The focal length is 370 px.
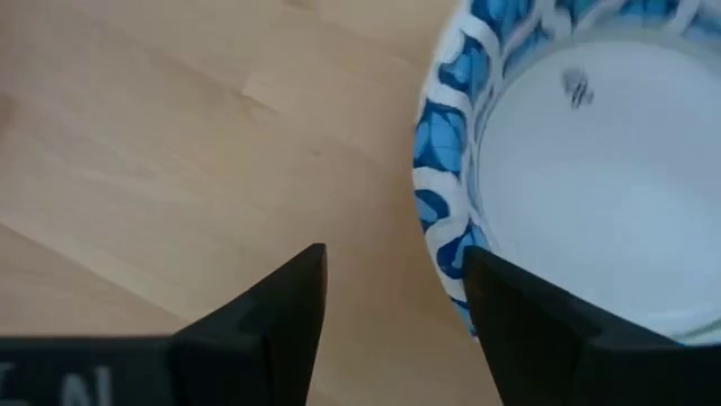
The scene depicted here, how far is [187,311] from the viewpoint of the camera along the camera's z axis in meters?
0.14

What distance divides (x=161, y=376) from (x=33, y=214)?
15.7 centimetres

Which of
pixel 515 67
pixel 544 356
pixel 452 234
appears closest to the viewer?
pixel 544 356

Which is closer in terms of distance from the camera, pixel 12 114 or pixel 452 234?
pixel 452 234

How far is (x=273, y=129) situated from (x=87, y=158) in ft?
0.25

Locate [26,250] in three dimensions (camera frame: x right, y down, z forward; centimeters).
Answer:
(-13.2, 1.9, 14.2)

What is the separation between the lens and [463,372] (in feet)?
0.47

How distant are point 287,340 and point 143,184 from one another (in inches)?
4.48

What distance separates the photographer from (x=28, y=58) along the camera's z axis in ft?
0.49

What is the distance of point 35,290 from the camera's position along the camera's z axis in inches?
5.52

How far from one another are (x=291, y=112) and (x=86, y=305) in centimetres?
11.0

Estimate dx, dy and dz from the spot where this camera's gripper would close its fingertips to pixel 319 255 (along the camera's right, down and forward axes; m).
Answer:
(-0.021, -0.005, -0.016)

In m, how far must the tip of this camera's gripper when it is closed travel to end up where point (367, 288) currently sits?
0.04

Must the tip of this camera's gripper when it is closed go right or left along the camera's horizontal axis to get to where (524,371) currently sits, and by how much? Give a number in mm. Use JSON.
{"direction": "right", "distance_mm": 22}

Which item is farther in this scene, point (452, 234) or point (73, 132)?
point (73, 132)

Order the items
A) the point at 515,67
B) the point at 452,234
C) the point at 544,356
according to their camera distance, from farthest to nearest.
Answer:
the point at 515,67, the point at 452,234, the point at 544,356

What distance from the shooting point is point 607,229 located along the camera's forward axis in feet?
0.47

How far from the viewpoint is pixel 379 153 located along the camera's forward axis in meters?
0.15

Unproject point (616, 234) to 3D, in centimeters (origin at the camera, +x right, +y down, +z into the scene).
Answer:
(10.0, 1.2, 14.2)

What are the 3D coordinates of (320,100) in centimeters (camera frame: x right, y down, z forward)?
(-1.7, -4.3, 15.3)

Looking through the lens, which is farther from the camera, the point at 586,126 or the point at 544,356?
the point at 586,126

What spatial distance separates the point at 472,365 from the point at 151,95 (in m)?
0.17

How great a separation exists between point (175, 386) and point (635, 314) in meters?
0.16

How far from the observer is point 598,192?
14.3cm

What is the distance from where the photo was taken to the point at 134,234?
144mm

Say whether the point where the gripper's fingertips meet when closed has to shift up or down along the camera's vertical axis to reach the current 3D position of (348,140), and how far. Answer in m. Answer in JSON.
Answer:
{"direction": "up", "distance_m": 0.045}

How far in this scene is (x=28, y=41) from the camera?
15.1cm
